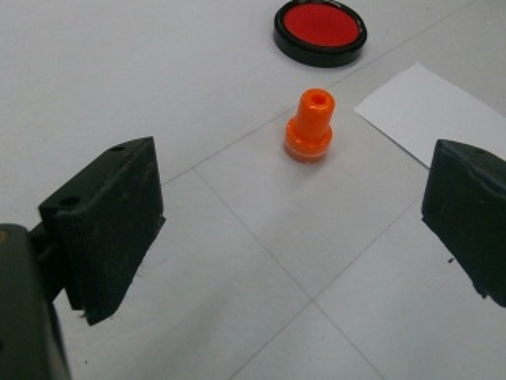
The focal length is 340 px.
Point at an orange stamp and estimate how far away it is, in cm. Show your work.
Position in the image: (310, 125)
Opposite edges: (307, 162), (311, 89)
Apparent size = sqrt((311 - 307)^2 + (162 - 89)^2) = 73 px
True size ≈ 3.9 cm
Distance from the camera = focal length * true size / apparent size = 340 * 3.9 / 73 = 18.2 cm
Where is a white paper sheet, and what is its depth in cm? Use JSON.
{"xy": [489, 135], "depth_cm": 21.8}
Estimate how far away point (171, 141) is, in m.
0.189
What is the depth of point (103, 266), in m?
0.073
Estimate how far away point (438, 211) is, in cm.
9.5
